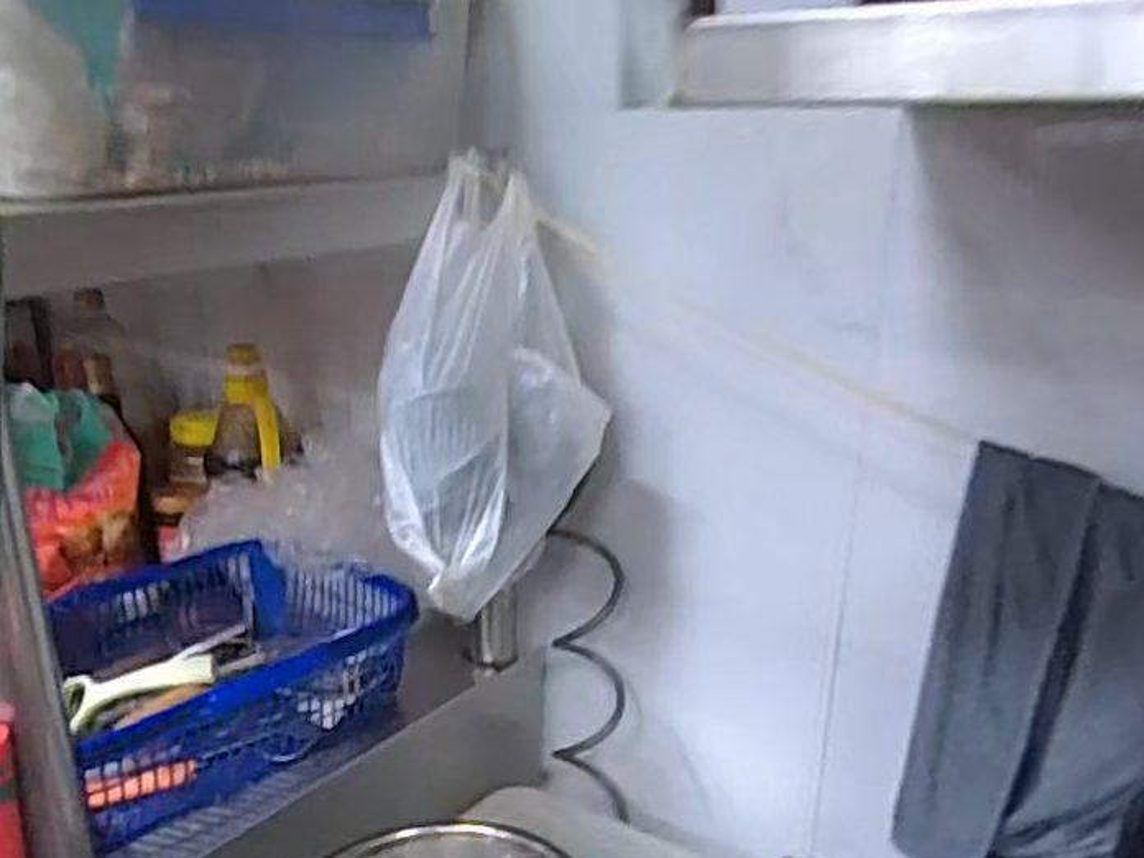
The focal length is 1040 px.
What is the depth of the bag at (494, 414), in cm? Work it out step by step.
Endpoints: (524, 183), (395, 546)
Real size ≈ 28.7 cm
Size in pixels = √((524 − 395)² + (546 − 183)²) = 385 px
Depth = focal length × real size / size in pixels = 1040 × 28.7 / 385 = 77.5 cm
